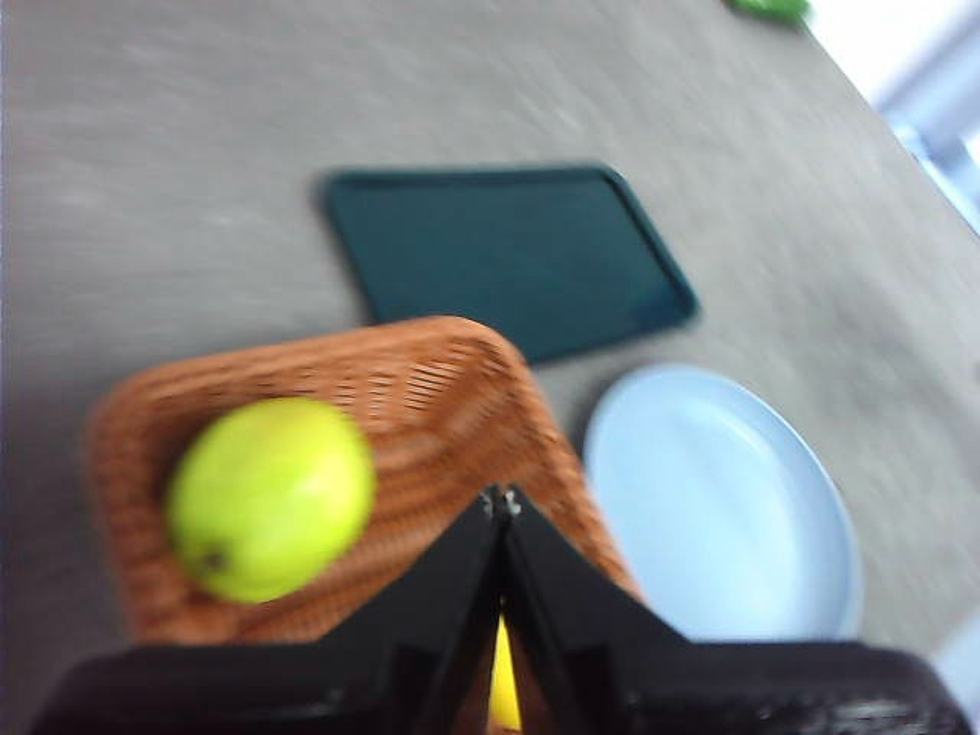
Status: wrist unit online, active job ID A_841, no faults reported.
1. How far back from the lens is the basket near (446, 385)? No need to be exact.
367 mm
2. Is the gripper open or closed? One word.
Closed
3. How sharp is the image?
The image is noticeably blurry, as if the camera was moving.
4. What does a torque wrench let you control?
How tightly a bolt is turned
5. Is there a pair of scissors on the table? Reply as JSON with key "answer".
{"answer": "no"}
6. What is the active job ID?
A_841
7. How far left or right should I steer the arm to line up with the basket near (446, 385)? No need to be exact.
left 30 mm
